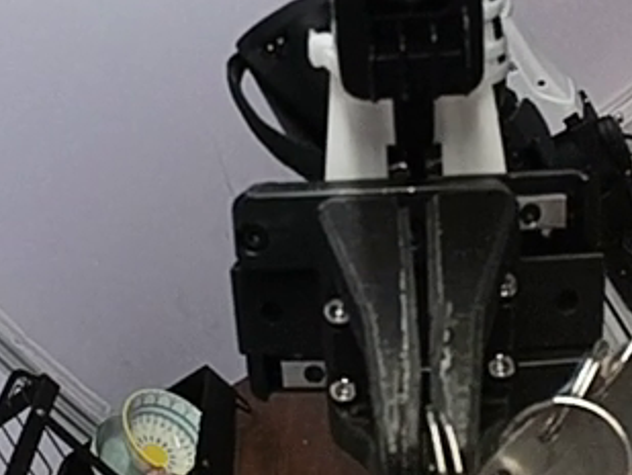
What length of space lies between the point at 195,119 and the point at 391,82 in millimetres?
646

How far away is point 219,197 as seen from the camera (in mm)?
826

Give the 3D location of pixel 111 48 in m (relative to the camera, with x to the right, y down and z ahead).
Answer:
(-0.233, -0.211, 0.734)

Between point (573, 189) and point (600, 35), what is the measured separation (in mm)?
637

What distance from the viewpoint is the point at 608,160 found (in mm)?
510

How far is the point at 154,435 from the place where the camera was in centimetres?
77.0

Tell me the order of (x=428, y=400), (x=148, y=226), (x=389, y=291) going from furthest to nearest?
(x=148, y=226) → (x=389, y=291) → (x=428, y=400)

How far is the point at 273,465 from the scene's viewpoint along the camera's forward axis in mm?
700

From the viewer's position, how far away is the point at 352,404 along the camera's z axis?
0.168 metres

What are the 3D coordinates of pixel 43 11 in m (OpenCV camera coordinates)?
(-0.311, -0.251, 0.711)

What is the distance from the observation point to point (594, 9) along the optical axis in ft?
2.317

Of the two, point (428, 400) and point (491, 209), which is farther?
point (491, 209)

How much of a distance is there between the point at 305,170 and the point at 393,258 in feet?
0.364

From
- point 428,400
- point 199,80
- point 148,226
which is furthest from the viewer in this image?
point 148,226

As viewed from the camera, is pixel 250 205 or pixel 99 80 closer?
pixel 250 205

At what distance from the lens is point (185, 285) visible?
0.889m

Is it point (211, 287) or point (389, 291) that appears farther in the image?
point (211, 287)

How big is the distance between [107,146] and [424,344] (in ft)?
2.387

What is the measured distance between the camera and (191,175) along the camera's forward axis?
2.662 feet

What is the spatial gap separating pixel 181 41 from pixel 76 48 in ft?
0.409

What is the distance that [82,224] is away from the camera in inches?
33.34

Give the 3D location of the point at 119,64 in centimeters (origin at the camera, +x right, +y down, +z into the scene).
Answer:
(-22.4, -19.4, 74.4)

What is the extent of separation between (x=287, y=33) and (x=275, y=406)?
1.997 feet
